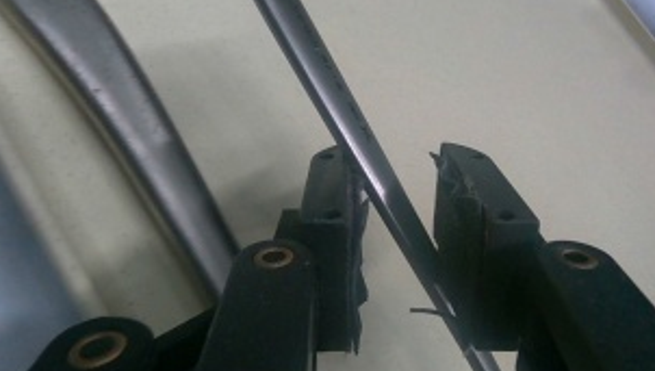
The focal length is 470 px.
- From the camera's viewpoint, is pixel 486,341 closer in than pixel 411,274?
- Yes
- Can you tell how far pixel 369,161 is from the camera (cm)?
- The distance from the camera to pixel 369,161 comes out to 8.2 centimetres.
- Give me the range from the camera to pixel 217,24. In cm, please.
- The image puts pixel 217,24 at a depth of 13.2 centimetres.
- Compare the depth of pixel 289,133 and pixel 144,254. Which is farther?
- Comparing pixel 144,254 and pixel 289,133, the more distant object is pixel 289,133.
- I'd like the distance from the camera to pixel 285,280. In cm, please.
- The z-distance from the camera to pixel 285,280 is 6.5 centimetres.
